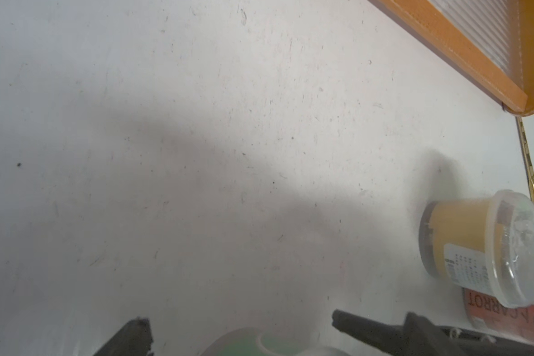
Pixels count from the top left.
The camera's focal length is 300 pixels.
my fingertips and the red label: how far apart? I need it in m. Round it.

The distance from the fingertips to the red label is 0.28 metres.

